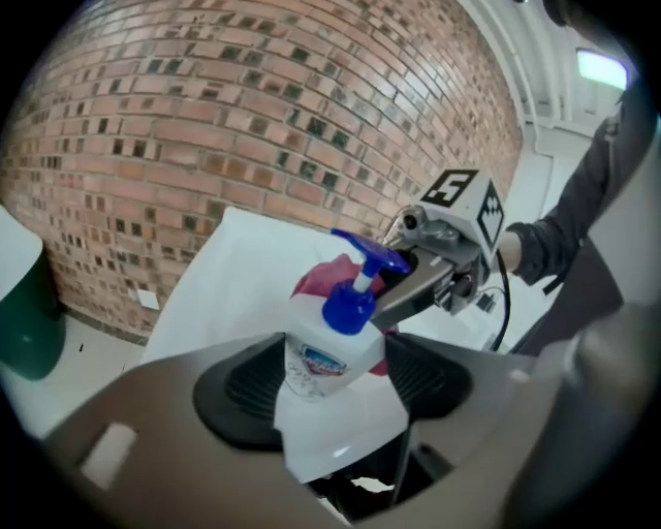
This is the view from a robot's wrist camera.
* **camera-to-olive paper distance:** Not in this picture
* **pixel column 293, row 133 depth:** 34.5 centimetres
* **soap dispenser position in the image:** column 321, row 356
